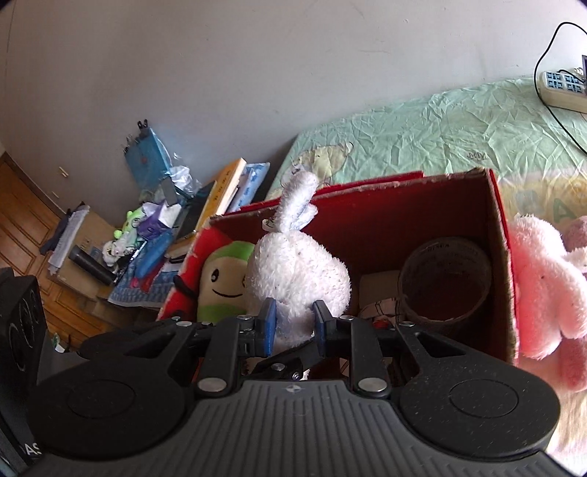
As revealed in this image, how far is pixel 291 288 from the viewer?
0.468 feet

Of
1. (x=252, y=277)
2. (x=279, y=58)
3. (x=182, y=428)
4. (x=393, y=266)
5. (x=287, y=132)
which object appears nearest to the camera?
(x=182, y=428)

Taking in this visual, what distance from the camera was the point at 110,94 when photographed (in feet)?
2.188

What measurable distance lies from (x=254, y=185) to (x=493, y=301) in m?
0.566

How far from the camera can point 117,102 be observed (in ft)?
2.267

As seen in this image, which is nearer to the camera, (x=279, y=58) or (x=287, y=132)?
(x=279, y=58)

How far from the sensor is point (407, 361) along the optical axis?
0.070m

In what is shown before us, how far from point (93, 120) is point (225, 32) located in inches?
27.84

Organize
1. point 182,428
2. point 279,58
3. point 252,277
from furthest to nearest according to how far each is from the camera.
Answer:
point 279,58, point 252,277, point 182,428

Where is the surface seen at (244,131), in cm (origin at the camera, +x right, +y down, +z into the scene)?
(-13.5, -28.9, 69.8)

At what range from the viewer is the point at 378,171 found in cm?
40.4

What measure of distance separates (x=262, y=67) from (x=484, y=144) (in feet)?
1.582

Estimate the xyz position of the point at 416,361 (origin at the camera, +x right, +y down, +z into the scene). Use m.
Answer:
(0.033, 0.033, 0.063)

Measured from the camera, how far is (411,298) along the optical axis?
23.4 cm

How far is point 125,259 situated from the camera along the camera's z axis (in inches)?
33.13

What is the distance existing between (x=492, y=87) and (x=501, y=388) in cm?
57.5

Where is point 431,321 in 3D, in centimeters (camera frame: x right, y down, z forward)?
(10.0, 6.1, 17.7)

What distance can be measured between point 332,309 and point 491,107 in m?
0.466

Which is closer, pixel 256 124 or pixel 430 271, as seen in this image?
pixel 430 271

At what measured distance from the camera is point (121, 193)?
114.9cm

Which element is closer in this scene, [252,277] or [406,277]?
[252,277]

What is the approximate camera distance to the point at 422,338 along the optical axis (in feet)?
0.260

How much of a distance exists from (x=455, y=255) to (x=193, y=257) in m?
0.265
